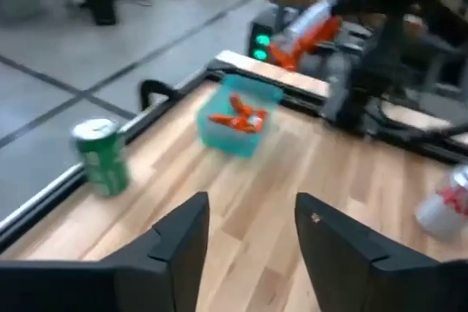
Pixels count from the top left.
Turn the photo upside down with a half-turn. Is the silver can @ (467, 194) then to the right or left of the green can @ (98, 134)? left
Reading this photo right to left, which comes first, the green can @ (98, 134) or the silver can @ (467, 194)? the silver can
